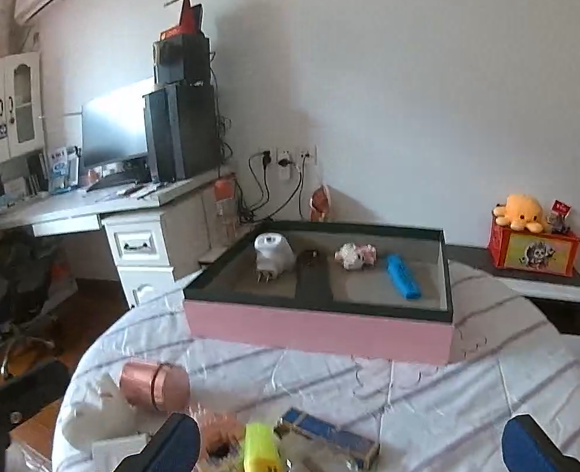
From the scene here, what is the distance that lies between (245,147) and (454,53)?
0.90m

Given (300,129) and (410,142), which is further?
(300,129)

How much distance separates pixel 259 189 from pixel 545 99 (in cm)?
119.6

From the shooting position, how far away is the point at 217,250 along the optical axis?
53.72 inches

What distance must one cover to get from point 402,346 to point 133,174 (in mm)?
1534

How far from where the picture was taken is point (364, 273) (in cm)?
47.2

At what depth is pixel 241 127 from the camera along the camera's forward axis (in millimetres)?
1481

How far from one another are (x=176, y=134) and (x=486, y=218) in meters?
1.19

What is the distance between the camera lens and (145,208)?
3.755 feet

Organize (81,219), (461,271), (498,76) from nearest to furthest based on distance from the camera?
(461,271) < (498,76) < (81,219)

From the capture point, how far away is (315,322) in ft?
1.05

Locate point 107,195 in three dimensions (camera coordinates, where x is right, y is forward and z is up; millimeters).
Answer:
(-718, 1304, 189)

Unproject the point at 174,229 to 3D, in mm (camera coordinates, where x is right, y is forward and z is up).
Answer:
(-385, 1178, 33)

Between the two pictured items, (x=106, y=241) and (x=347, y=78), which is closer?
(x=347, y=78)

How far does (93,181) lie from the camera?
1785 millimetres

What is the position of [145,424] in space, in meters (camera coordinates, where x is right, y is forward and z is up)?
(-0.128, 0.257, -0.147)

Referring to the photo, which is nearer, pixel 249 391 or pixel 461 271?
pixel 249 391

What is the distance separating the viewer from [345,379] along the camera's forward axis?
291mm

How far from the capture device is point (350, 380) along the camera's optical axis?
0.29m

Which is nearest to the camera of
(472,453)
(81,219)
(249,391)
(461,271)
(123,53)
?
(472,453)

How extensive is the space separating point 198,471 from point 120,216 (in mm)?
1127

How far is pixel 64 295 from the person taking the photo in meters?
2.06

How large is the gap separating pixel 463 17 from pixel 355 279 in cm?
119.1
